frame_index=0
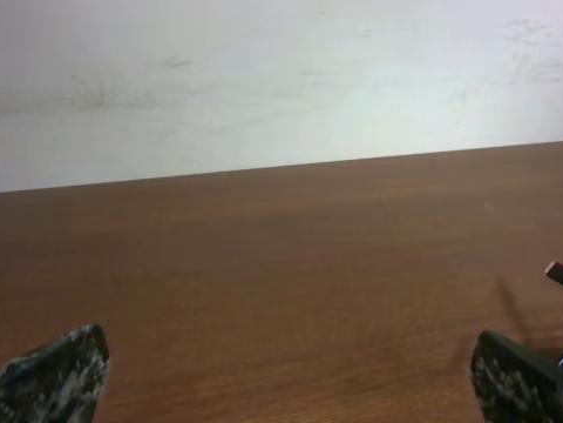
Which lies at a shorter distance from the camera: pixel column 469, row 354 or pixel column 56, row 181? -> pixel column 469, row 354
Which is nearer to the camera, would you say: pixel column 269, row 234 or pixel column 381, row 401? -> pixel column 381, row 401
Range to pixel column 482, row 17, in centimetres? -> 56.0 cm
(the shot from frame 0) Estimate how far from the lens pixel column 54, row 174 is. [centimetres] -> 59.0 cm
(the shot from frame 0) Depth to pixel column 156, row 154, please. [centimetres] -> 59.7 cm
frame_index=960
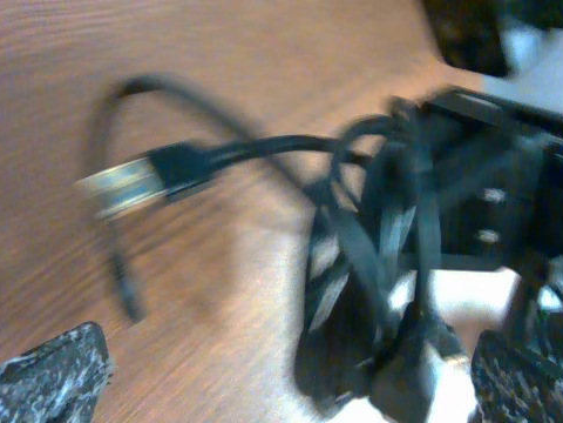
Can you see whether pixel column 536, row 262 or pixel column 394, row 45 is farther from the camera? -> pixel column 394, row 45
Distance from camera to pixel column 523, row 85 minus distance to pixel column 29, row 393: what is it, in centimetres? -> 8.9 cm
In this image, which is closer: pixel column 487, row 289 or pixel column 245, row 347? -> pixel column 245, row 347
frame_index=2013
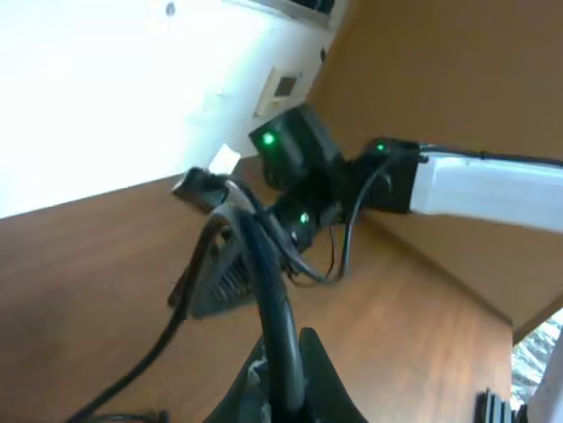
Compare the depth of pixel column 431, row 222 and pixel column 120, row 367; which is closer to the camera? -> pixel column 120, row 367
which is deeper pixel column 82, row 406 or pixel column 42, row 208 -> pixel column 42, row 208
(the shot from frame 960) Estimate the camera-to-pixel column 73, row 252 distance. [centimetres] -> 24.3 cm
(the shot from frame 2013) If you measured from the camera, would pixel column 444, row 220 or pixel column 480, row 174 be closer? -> pixel column 480, row 174
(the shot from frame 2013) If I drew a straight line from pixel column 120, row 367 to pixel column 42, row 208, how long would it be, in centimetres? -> 30.0 cm
